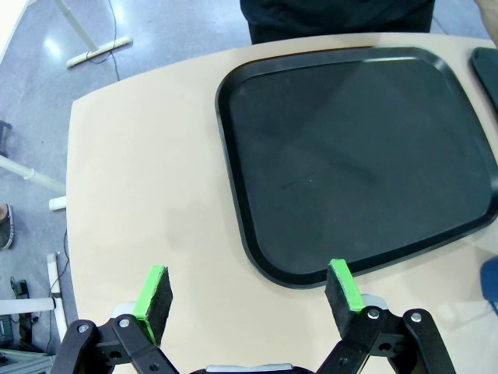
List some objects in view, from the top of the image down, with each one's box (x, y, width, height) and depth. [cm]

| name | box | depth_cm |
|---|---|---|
| white metal table leg | [54, 0, 78, 68] | 146.1 |
| black tray | [216, 48, 282, 240] | 29.2 |
| white metal table leg | [0, 156, 65, 39] | 86.3 |
| white metal table leg | [49, 196, 18, 15] | 122.8 |
| white metal table leg | [47, 253, 20, 89] | 115.9 |

